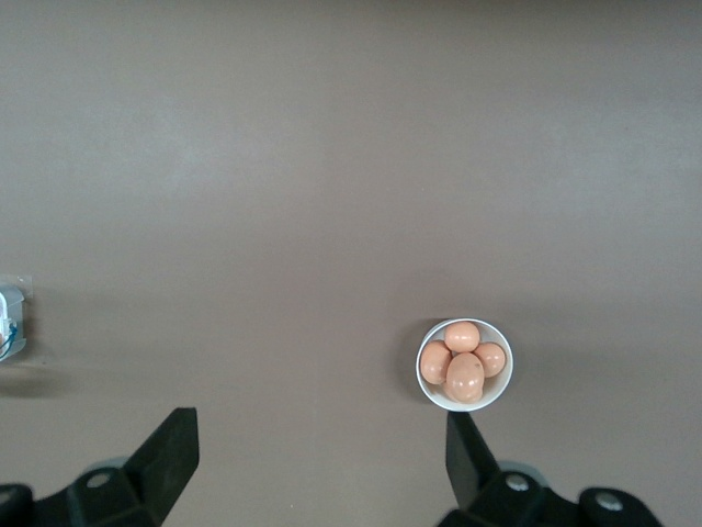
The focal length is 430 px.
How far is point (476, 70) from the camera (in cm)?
51.7
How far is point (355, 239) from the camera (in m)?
0.543
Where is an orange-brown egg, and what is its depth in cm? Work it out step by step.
Pixel: (434, 359)
Edge pixels: (429, 383), (440, 340)
Size in pixels = sqrt((440 - 429)^2 + (383 - 340)^2) = 44 px
Actual size ≈ 5.3 cm
Depth = focal length * actual size / size in pixels = 430 * 5.3 / 44 = 51.8 cm
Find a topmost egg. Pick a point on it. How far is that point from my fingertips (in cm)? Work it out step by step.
Where the fingertips would meet: pixel (325, 419), depth ≈ 16.4 cm
Topmost egg: pixel (462, 335), depth ≈ 51.1 cm
Forward = object depth - fingertip depth = 51.1 - 16.4 = 34.7 cm
Right of the fingertips ≈ 14.2 cm
Down from the fingertips ≈ 2.5 cm
Straight-line distance = sqrt(forward^2 + right^2 + down^2) = sqrt(34.7^2 + 14.2^2 + 2.5^2) = 37.6 cm
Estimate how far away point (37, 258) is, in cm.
54.5
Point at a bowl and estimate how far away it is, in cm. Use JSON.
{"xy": [496, 384], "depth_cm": 52.8}
